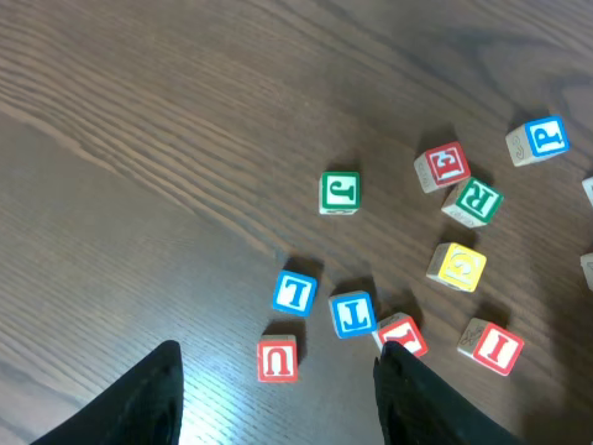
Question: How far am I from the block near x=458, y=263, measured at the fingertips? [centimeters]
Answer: About 25.9 cm

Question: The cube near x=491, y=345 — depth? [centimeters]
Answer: About 30.3 cm

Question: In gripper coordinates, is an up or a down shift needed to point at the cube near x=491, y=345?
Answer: Down

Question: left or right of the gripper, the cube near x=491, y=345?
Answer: Right

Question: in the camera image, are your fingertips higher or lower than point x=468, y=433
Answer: Higher

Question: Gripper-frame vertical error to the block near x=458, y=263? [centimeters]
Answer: Down by 9.3 cm

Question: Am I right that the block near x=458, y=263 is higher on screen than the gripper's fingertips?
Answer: Yes

